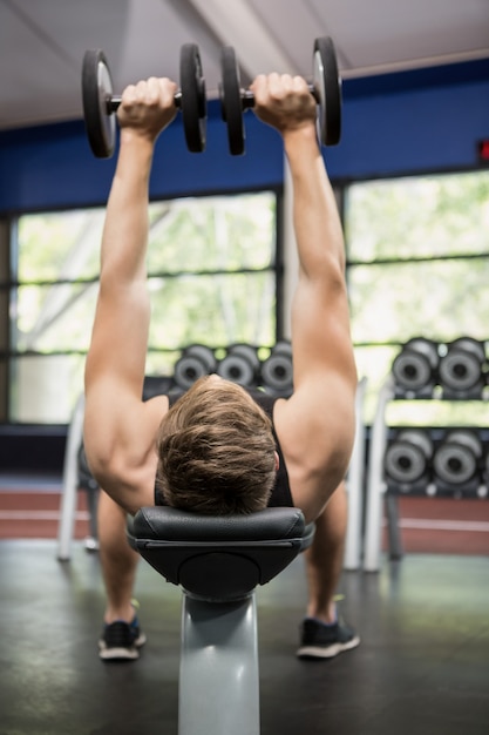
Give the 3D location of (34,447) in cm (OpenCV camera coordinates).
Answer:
(-175, 67, 760)

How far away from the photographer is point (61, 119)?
771 cm

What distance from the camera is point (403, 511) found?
18.6 ft

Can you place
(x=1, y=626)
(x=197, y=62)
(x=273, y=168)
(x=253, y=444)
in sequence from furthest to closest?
(x=273, y=168) → (x=1, y=626) → (x=197, y=62) → (x=253, y=444)

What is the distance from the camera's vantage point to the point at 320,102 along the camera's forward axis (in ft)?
5.88

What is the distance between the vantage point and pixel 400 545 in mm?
3717

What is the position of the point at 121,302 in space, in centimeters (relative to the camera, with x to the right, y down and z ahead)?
(-20, -11, 149)

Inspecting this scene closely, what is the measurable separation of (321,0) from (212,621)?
5.03m

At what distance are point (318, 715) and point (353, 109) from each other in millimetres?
5800

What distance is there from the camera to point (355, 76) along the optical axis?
262 inches

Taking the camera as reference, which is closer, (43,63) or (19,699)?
(19,699)

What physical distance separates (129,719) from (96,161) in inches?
256

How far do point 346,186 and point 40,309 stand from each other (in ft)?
10.6

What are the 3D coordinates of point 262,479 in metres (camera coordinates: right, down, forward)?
(0.03, 0.16, 1.31)

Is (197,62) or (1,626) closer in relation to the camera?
(197,62)

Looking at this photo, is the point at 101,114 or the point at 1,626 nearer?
the point at 101,114

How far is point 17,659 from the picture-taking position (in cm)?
216

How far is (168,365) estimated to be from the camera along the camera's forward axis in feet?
26.3

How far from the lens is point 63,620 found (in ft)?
8.48

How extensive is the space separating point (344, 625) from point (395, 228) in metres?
6.41

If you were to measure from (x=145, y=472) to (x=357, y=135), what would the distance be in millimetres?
5860

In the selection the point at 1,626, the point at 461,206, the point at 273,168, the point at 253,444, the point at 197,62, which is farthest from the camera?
the point at 461,206

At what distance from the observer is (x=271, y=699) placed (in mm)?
1869
